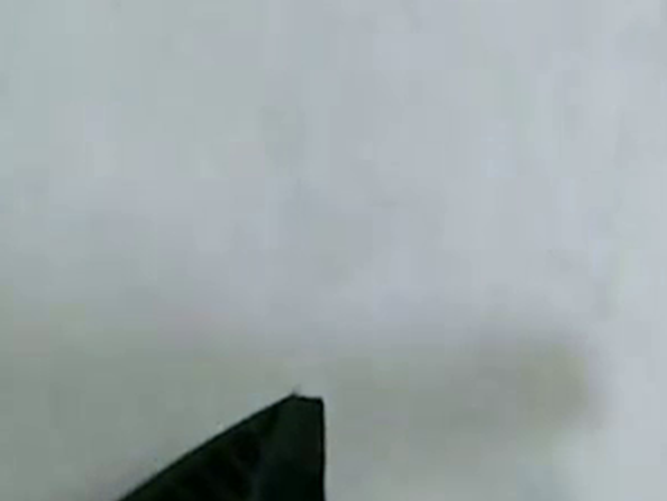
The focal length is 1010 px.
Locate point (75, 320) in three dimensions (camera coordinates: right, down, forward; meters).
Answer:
(-0.036, 0.010, 0.144)

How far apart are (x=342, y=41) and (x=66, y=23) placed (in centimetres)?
4.0

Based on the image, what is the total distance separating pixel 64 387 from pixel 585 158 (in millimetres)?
81

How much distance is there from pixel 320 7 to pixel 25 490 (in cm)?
8.0

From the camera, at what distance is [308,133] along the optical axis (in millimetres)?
147

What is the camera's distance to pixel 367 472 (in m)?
0.14

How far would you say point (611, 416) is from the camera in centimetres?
14.1

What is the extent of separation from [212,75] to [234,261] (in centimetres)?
2.7

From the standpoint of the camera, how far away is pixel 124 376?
14.3 centimetres

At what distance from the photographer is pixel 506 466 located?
140mm

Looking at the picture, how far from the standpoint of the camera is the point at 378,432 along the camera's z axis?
0.14m

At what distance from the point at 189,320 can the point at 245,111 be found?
3.1 cm

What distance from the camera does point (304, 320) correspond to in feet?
0.47

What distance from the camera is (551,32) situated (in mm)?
149

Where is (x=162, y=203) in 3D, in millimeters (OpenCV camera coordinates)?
(-24, -7, 146)

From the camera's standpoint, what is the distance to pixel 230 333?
0.14m

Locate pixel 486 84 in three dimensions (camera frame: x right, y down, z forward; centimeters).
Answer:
(2.2, -2.4, 14.8)

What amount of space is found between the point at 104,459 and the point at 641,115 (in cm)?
9.1
